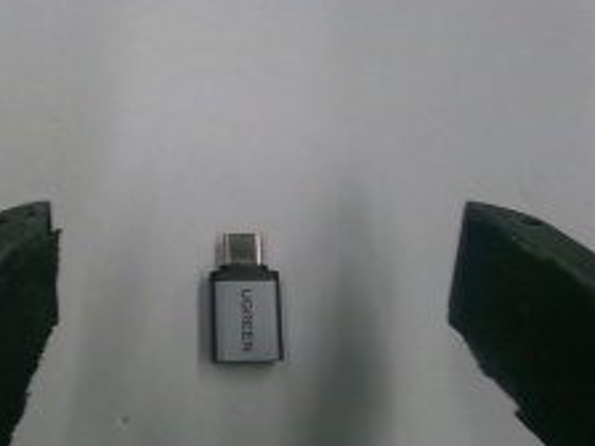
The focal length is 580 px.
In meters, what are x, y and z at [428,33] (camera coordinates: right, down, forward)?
(0.032, -0.048, 0.150)

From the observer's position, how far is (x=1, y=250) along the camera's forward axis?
73 mm

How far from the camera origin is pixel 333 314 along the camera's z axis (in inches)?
5.04

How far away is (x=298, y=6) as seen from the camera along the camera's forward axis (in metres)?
0.14

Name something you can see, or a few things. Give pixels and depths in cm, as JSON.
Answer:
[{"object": "small grey USB-C adapter", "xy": [245, 314], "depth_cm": 11.7}]

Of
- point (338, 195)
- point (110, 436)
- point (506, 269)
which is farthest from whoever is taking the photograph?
point (338, 195)

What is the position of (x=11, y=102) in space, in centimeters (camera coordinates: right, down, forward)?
(-6.6, -2.8, 12.4)

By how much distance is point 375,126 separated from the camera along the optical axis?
141mm

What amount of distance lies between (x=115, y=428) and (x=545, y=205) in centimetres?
10.9

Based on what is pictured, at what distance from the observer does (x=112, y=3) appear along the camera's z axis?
0.443 ft

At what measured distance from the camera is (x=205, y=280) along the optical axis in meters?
0.12

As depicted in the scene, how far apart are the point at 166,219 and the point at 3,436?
0.203ft

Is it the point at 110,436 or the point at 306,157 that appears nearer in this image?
the point at 110,436

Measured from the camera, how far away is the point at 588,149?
15.1 cm

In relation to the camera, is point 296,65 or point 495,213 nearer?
point 495,213

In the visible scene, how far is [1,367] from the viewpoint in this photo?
0.07 m

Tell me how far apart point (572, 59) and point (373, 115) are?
55 mm

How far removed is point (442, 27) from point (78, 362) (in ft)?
0.39
